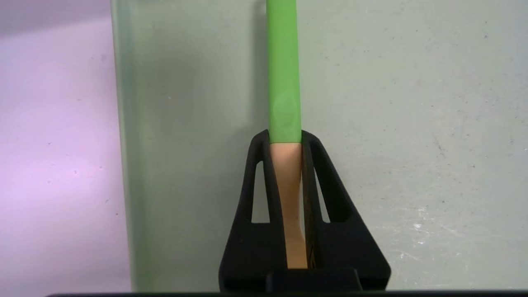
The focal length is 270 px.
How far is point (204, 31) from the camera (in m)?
0.15
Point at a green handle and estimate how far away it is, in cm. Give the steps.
Position in the image: (281, 73)
Edge pixels: (268, 71), (298, 71)
Size in pixels = 298 - 268 = 30 px
Physical size ≈ 1.3 cm
Depth = focal length * physical size / size in pixels = 270 * 1.3 / 30 = 11.7 cm
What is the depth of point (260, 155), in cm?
11.4
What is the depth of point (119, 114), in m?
0.16
